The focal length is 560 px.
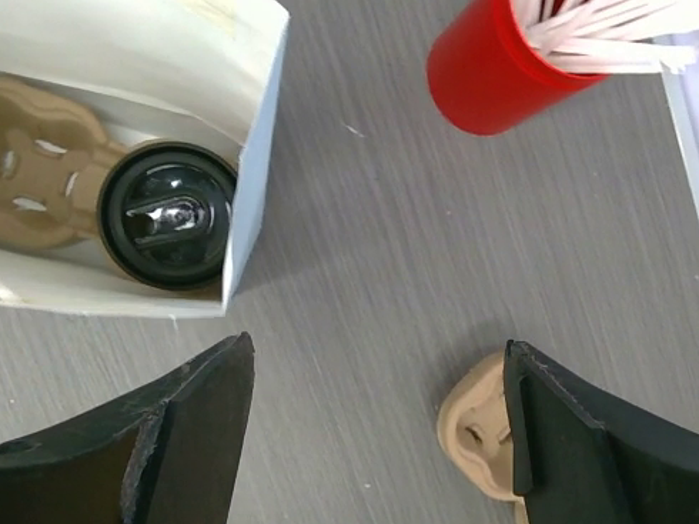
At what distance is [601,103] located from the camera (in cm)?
53.3

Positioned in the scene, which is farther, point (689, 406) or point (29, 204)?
point (689, 406)

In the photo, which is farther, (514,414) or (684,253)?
(684,253)

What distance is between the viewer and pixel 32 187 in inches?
15.62

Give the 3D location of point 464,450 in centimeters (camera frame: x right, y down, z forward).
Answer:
(9.1, 15.0, 43.3)

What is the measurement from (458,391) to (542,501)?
34.3 centimetres

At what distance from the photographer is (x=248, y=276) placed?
0.466 meters

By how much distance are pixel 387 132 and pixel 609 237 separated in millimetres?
243

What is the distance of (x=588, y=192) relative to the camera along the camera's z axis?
0.529 metres

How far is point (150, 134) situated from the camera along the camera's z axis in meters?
0.444

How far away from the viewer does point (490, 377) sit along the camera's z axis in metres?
0.436

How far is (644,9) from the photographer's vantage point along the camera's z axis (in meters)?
0.360

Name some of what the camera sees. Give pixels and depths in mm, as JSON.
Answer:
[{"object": "loose cardboard carrier", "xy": [478, 436], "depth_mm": 475}]

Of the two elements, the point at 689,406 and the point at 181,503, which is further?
the point at 689,406

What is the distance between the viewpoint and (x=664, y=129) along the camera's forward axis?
1.796 ft

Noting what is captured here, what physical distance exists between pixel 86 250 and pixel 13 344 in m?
0.098

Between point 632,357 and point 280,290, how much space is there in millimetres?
354

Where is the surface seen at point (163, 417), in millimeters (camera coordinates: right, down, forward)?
(-30, 25, 92)
